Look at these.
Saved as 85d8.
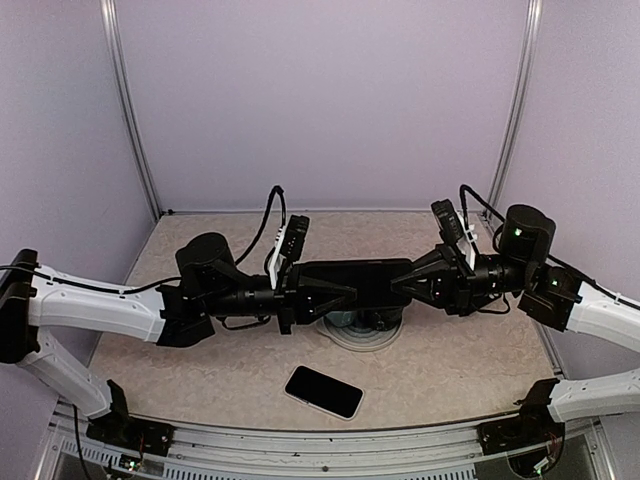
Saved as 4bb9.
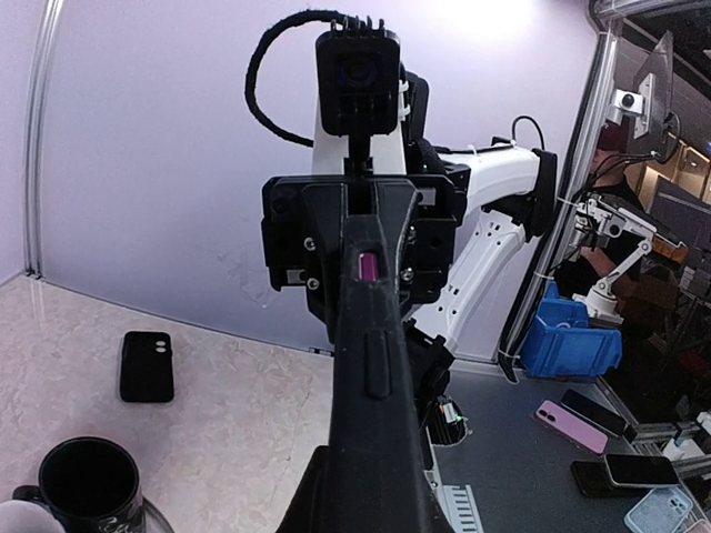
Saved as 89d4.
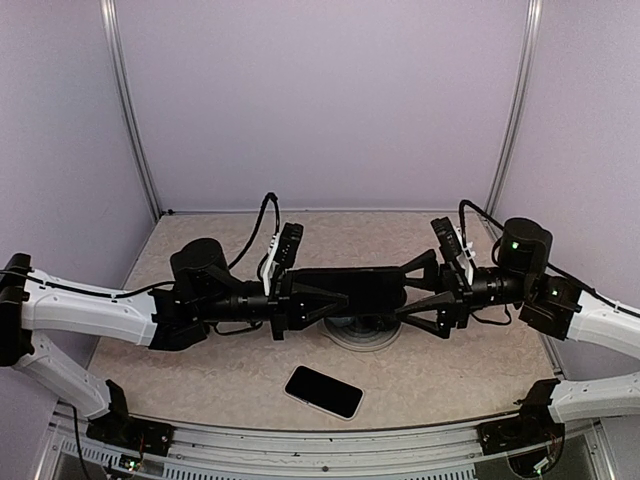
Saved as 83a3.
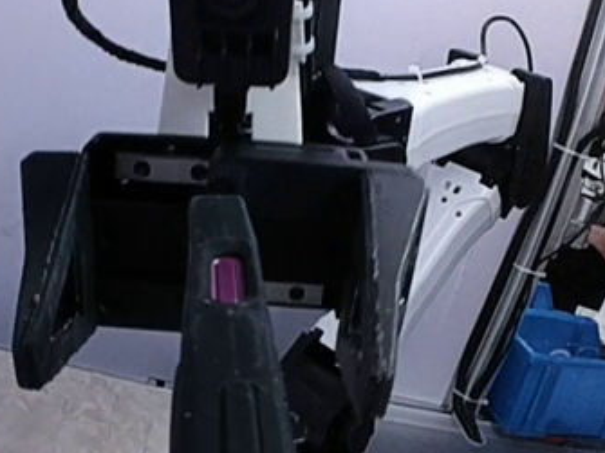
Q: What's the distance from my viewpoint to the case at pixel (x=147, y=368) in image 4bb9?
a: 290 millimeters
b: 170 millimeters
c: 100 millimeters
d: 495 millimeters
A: d
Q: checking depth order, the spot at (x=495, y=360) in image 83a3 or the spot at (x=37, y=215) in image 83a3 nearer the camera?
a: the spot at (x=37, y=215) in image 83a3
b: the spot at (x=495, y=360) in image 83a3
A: a
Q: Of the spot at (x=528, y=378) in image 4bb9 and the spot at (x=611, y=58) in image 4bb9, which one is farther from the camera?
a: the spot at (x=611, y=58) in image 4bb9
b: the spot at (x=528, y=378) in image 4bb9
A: b
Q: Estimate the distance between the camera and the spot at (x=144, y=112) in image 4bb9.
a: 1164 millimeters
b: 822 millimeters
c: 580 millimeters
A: c
